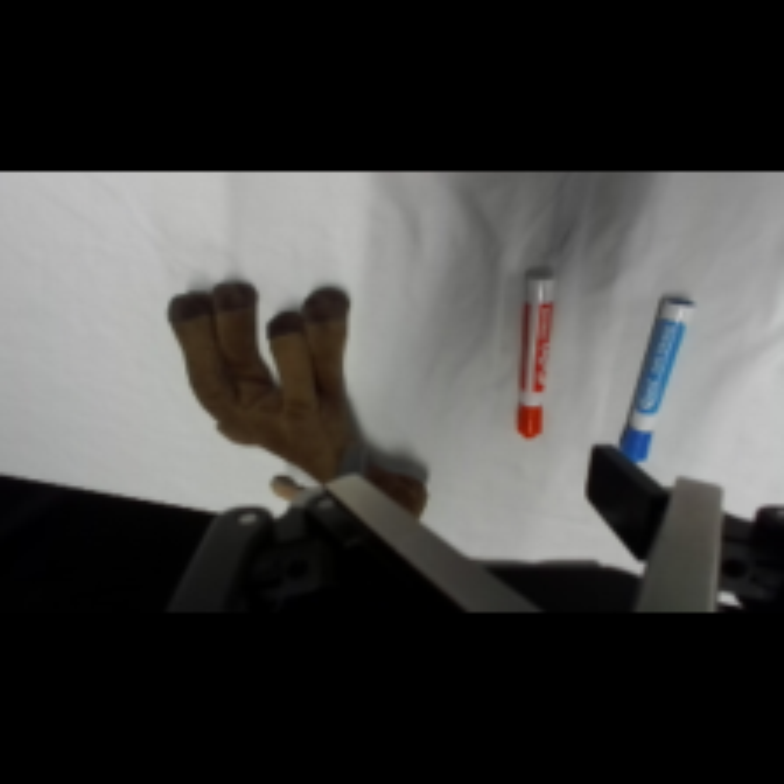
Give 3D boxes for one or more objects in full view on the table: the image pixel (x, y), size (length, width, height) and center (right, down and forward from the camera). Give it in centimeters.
1. blue marker: [673, 316], [12.1, 2.1, 1.6], [18.8, -0.7, 30.6] cm

